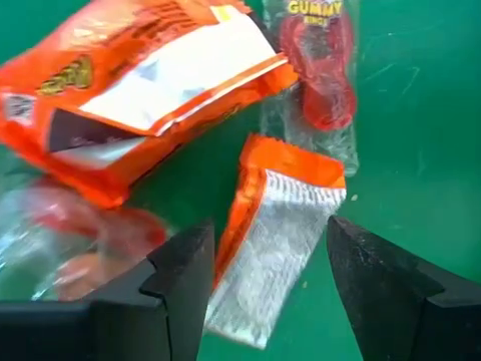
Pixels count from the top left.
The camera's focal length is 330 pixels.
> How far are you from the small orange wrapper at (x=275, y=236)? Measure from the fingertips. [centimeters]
0.3cm
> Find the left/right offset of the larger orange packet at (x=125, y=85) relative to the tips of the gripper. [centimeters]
left: 4.5cm
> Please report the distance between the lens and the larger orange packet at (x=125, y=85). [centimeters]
9.1cm
